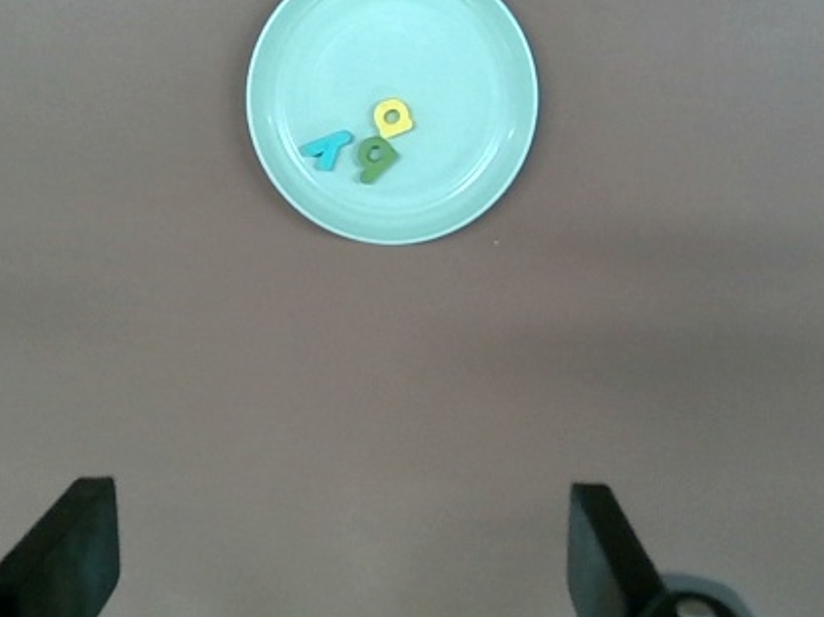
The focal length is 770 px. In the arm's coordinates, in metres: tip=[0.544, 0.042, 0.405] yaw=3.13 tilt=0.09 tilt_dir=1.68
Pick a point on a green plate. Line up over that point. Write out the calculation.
Green plate: pixel (418, 18)
Spot straight below the gripper: (374, 190)
Offset right in the picture ≈ 0.033 m
Offset up in the picture ≈ 0.119 m
Picture right, in the arm's axes = (cos(yaw), sin(yaw)) = (cos(3.13), sin(3.13)) = (-1.000, 0.012)
Picture up, in the arm's axes = (-sin(yaw), cos(yaw)) = (-0.012, -1.000)
Move = offset right · picture right + offset up · picture up = 0.033 · (-1.000, 0.012) + 0.119 · (-0.012, -1.000) = (-0.034, -0.119) m
Target = tip + move = (0.544, 0.042) + (-0.034, -0.119) = (0.510, -0.077) m
Distance to move = √((-0.034)² + (-0.119)²) = 0.124 m
Lined up to begin with (within 0.02 m)? 0.124 ≥ 0.02, so no
